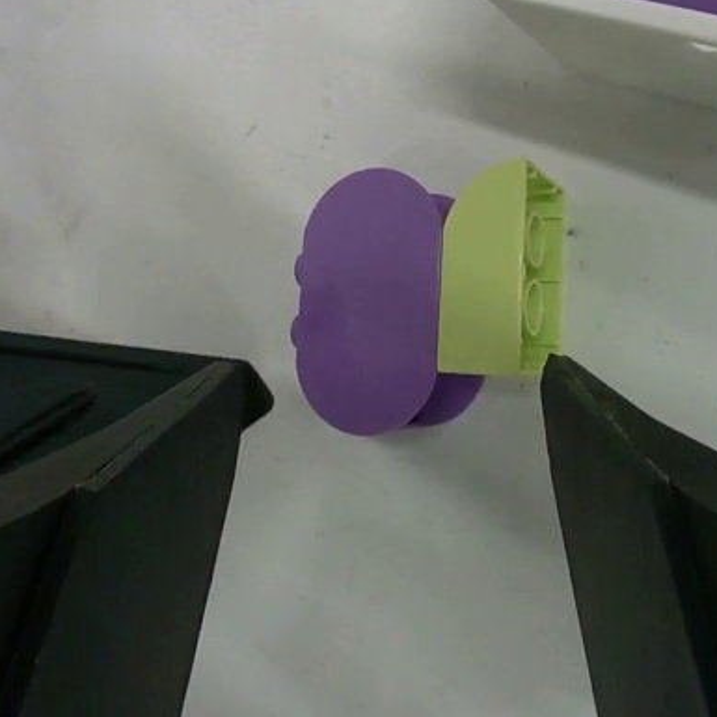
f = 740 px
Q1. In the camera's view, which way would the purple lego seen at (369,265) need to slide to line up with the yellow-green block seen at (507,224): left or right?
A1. Right

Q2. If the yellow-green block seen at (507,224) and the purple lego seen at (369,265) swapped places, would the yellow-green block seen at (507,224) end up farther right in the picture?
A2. No

